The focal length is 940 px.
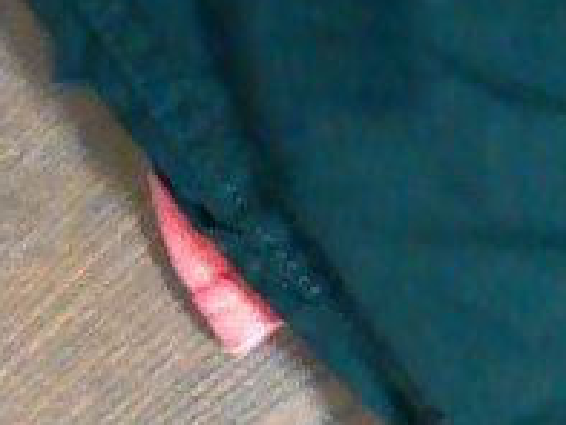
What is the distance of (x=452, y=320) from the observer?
194mm

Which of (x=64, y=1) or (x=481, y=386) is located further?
(x=481, y=386)

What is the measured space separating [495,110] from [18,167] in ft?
0.33

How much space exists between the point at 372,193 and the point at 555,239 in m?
0.05

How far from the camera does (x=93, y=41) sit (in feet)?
0.58

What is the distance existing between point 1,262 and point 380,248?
7.9 centimetres

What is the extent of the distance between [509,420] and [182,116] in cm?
9.5

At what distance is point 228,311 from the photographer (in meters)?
0.19

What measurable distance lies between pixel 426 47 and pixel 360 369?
0.07m

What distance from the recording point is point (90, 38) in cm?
17.7

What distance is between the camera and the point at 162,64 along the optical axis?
0.18 metres

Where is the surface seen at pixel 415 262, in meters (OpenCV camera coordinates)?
(0.027, 0.011, 0.191)

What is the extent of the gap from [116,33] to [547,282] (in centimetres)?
10.4

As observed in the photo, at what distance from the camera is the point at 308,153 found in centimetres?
18.2

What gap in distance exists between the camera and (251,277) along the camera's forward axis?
18.4 centimetres

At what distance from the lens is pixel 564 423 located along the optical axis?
205 millimetres

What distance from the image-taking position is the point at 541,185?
0.20 meters

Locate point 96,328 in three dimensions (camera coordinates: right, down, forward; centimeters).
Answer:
(-4.0, 2.5, 19.7)

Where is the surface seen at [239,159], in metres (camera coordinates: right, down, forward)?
(-0.008, -0.010, 0.180)
